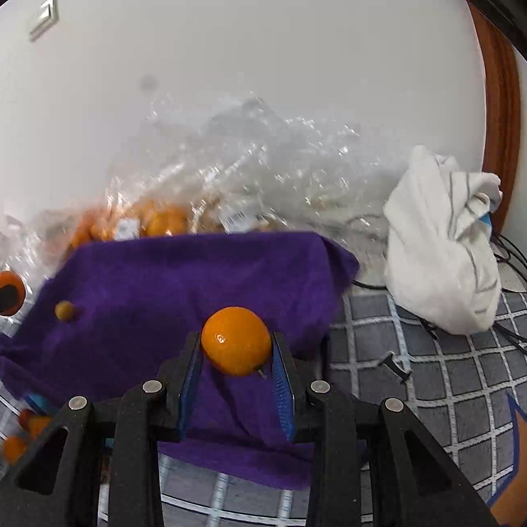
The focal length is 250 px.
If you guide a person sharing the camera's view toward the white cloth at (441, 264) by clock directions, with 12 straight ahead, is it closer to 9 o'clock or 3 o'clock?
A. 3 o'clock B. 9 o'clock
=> A. 3 o'clock
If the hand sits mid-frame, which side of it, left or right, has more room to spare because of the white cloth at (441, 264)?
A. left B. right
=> A. left
